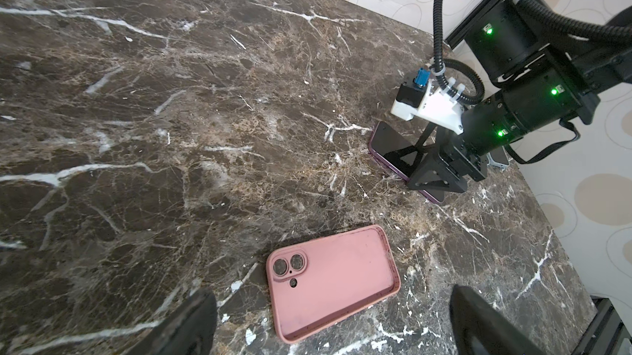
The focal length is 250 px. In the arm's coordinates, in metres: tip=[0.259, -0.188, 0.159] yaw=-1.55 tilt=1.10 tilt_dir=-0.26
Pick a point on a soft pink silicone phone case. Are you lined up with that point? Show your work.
Soft pink silicone phone case: pixel (347, 277)
Where the gripper would land if it went straight down: (244, 319)
Gap right in the picture ≈ 0.101 m
Gap up in the picture ≈ 0.037 m
Picture right, in the arm's axes = (cos(yaw), sin(yaw)) = (cos(-1.55), sin(-1.55)) = (0.021, -1.000)
Picture up, in the arm's axes = (-sin(yaw), cos(yaw)) = (1.000, 0.021)
Move = gap right × picture right + gap up × picture up = 0.101 × (0.021, -1.000) + 0.037 × (1.000, 0.021) = (0.039, -0.100) m
New position = tip + move = (0.259, -0.188) + (0.039, -0.100) = (0.298, -0.288) m
Distance to move = √(0.039² + (-0.100)²) = 0.107 m
Lined up (within 0.02 m)? 0.107 ≥ 0.02, so no
